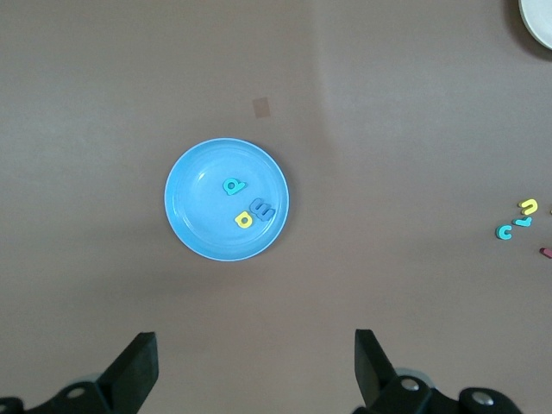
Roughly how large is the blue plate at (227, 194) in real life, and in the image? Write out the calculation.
Actual size ≈ 19.8 cm
Edges: (165, 199), (288, 199)
Apparent size = 288 − 165 = 123 px
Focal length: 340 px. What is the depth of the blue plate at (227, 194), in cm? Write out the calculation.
Distance = focal length × actual size ÷ apparent size = 340 × 19.8 ÷ 123 = 54.7 cm
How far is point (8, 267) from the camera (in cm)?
57.8
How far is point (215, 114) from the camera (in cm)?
53.8
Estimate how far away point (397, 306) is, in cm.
58.8
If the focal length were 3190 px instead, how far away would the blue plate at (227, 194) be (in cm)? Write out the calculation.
Distance = focal length × actual size ÷ apparent size = 3190 × 19.8 ÷ 123 = 513.5 cm
